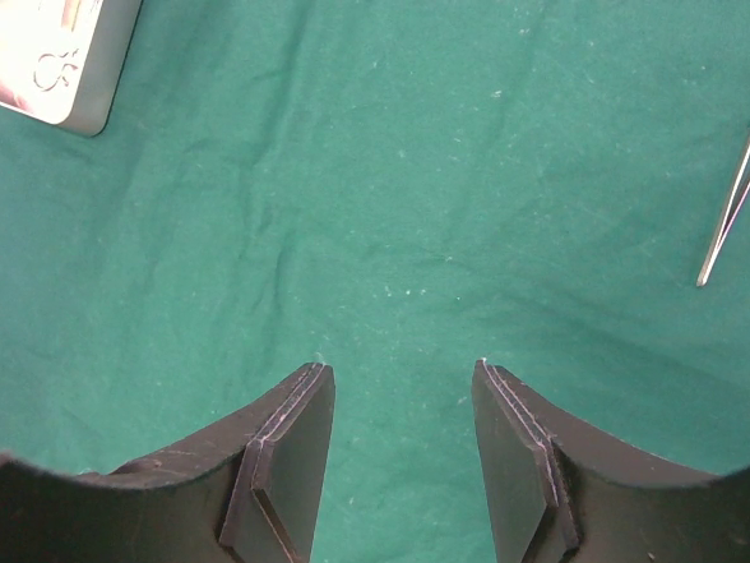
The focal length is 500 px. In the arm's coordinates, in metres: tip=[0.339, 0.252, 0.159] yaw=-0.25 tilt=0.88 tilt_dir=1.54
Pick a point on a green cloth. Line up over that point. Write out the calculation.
Green cloth: pixel (396, 192)
Spot straight below the gripper: (462, 331)
Offset right in the picture ≈ -0.041 m
Offset up in the picture ≈ 0.083 m
Picture right, in the arm's axes = (cos(yaw), sin(yaw)) = (cos(-0.25), sin(-0.25)) = (0.969, -0.247)
Picture up, in the arm's axes = (-sin(yaw), cos(yaw)) = (0.247, 0.969)
Move = offset right × picture right + offset up × picture up = -0.041 × (0.969, -0.247) + 0.083 × (0.247, 0.969) = (-0.019, 0.091) m
Goal = tip + move = (0.339, 0.252) + (-0.019, 0.091) = (0.320, 0.343) m
Length of the move = √((-0.019)² + 0.091²) = 0.093 m
Lined up before the move (within 0.02 m)? 0.093 ≥ 0.02, so no
